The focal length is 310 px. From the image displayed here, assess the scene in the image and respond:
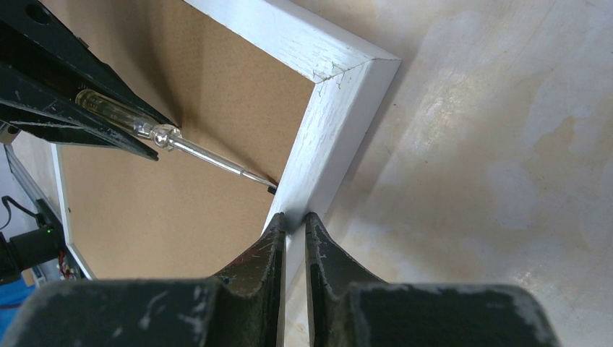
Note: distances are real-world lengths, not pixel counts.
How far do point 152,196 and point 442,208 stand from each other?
0.732 ft

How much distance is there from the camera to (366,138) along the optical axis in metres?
0.139

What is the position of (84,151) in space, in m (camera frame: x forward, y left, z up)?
(0.331, 0.238, 0.026)

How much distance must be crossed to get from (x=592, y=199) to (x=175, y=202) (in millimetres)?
235

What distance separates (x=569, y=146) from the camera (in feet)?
0.317

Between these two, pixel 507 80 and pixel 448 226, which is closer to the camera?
pixel 507 80

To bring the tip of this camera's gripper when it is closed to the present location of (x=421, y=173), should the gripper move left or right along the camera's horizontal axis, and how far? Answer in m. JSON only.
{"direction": "right", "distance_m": 0.051}

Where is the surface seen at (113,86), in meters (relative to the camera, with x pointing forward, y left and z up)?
(0.169, 0.105, 0.049)

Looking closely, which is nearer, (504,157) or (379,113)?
(504,157)

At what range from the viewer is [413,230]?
13.8cm

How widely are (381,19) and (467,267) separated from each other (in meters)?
0.106

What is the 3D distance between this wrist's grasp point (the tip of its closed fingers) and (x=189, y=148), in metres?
0.077

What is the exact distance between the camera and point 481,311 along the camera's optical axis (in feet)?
0.107

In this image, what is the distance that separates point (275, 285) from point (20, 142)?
779 mm

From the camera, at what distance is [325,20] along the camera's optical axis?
129 mm

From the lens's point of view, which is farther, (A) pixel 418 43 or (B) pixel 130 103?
(B) pixel 130 103

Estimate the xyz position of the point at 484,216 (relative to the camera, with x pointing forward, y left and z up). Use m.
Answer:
(0.118, -0.068, -0.015)

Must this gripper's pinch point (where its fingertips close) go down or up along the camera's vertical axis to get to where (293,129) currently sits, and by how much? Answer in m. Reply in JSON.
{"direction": "up", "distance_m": 0.043}

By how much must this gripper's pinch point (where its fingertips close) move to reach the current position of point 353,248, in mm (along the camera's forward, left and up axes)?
(13, -28, -17)

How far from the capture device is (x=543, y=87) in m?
0.097

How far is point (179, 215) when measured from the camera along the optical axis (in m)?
0.237

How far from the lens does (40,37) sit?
14.9cm

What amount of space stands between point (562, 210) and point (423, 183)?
0.151ft

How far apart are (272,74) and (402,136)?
0.069m

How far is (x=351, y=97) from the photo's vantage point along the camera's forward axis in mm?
111

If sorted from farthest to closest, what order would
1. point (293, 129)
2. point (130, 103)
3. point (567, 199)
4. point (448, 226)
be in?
point (130, 103)
point (293, 129)
point (448, 226)
point (567, 199)

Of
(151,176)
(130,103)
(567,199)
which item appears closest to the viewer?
(567,199)
